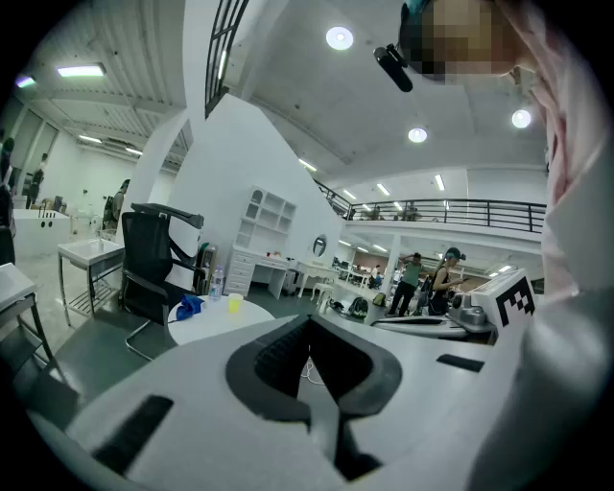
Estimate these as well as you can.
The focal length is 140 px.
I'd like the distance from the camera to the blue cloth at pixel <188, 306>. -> 48 cm.
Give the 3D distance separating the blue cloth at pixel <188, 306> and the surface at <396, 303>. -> 386 cm.
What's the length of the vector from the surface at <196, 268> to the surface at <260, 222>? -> 165 cm.
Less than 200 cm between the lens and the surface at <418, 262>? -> No.
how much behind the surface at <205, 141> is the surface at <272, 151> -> 68 cm.
